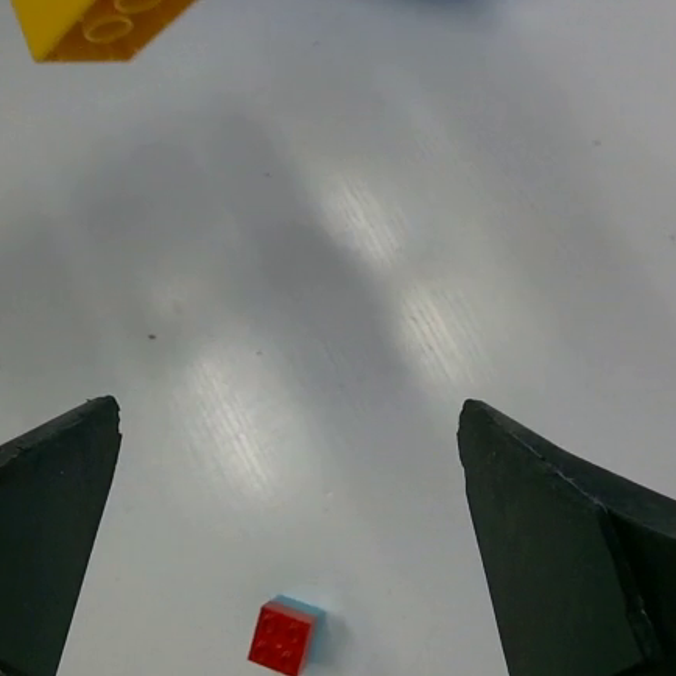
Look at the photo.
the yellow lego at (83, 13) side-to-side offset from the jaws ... left by 50 millimeters
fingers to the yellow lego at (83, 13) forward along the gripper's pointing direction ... 71 millimeters
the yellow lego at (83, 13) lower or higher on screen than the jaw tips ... higher
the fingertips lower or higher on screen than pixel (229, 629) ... higher
